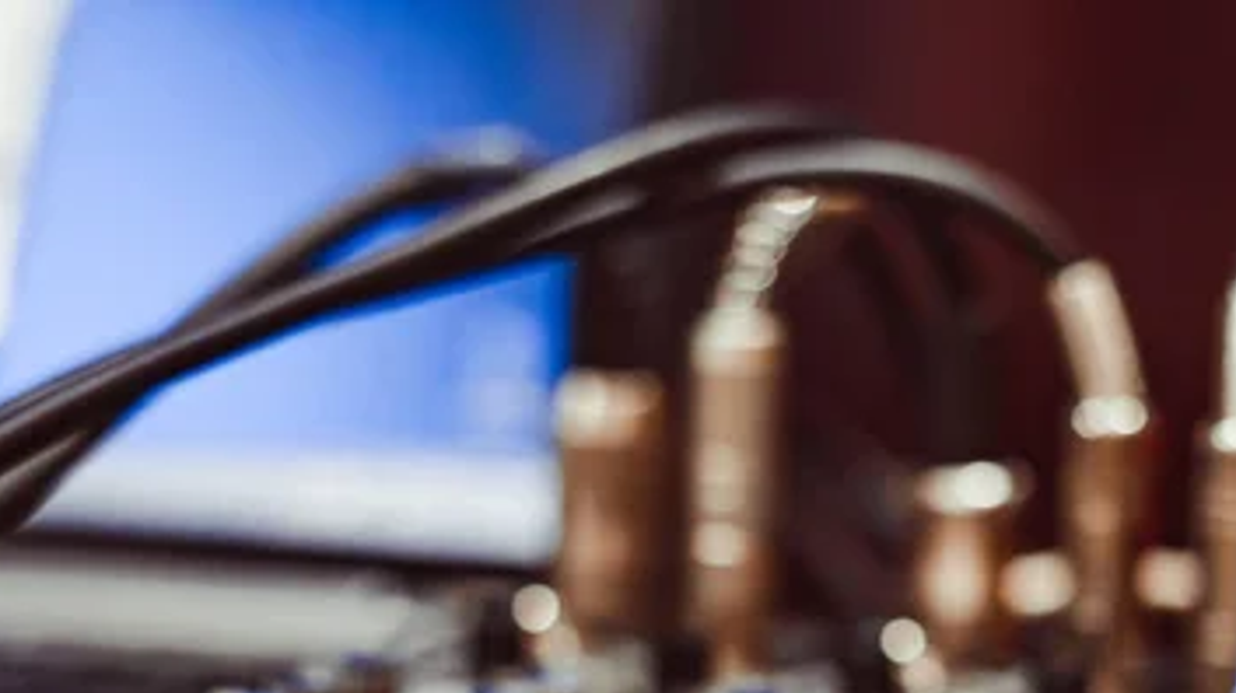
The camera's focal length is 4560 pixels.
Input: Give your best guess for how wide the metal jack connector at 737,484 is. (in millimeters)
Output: 12
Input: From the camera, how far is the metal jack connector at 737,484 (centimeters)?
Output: 59
